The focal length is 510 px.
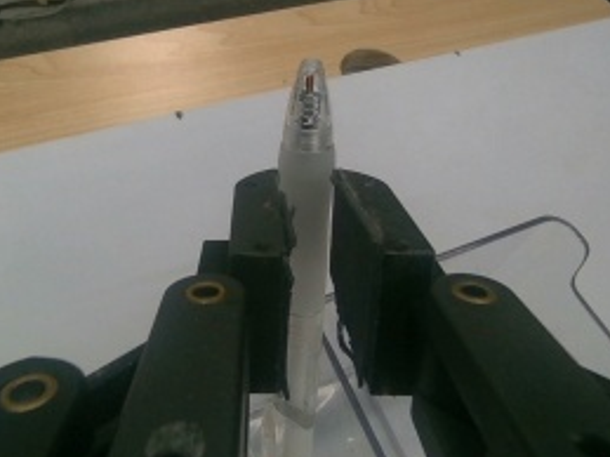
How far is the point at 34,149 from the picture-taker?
0.866 ft

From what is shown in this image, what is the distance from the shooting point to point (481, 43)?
0.408 m

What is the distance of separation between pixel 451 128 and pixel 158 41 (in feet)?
0.689

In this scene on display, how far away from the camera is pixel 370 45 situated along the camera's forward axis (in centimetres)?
38.7

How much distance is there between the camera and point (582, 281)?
0.909 feet

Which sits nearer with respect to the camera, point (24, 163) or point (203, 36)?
point (24, 163)

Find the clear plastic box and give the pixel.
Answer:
[568,279]

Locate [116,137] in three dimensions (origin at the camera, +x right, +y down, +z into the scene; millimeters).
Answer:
(-106, -51, 277)

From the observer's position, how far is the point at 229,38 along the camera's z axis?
36.8cm

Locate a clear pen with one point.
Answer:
[307,177]

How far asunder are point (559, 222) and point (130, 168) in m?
0.237

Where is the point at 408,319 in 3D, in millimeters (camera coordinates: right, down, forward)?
(16, 14, 82)

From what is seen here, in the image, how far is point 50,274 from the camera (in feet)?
0.753

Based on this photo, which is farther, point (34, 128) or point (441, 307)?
point (34, 128)

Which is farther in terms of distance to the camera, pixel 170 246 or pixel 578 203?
pixel 578 203

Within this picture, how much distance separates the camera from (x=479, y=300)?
76mm

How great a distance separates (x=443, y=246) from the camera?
10.80 inches

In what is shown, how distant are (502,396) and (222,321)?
0.112ft

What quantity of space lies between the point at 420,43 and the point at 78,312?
12.33 inches
